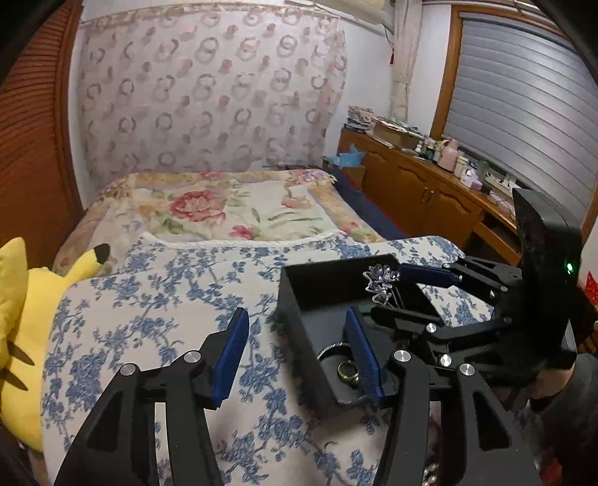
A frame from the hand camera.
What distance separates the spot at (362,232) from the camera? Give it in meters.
0.903
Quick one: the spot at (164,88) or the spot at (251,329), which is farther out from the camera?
spot at (164,88)
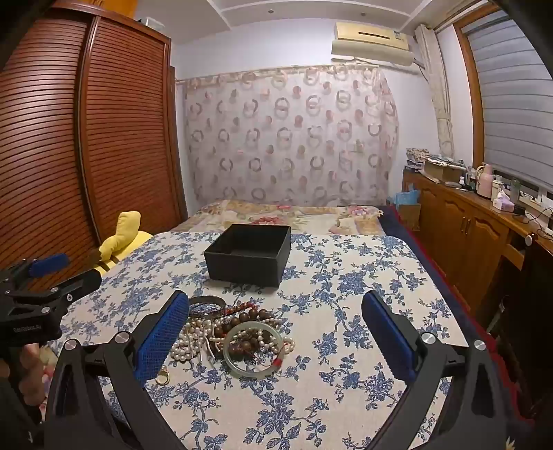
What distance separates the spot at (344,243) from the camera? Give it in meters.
0.463
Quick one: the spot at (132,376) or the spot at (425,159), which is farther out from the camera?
spot at (425,159)
